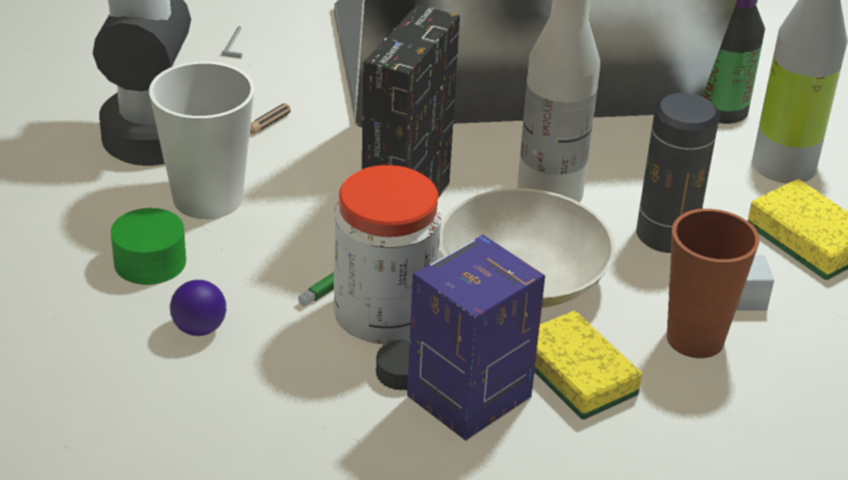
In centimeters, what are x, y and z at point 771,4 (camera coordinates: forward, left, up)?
(169.7, -37.5, 25.4)

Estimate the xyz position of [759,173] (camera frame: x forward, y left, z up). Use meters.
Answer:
(1.446, -0.309, 0.061)

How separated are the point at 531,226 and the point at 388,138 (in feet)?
0.514

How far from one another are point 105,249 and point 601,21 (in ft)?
1.559

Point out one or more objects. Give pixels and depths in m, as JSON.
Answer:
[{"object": "sponge", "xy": [804, 227], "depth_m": 1.338}, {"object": "bowl", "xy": [537, 236], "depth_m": 1.343}]

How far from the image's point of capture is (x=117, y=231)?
1285mm

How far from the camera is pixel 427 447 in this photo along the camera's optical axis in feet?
3.786

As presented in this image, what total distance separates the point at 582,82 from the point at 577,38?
3.8cm

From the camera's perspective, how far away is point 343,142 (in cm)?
145.9

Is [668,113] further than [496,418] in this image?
Yes

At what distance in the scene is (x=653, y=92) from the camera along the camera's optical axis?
1485 mm

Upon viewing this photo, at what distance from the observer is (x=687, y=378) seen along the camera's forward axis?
4.016ft

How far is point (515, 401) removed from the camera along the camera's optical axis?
118.5cm

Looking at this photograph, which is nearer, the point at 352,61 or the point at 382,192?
the point at 382,192

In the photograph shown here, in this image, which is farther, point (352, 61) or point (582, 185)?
point (352, 61)

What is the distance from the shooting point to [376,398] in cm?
119.2

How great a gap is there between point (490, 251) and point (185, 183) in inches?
12.58

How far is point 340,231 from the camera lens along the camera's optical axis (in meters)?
1.190
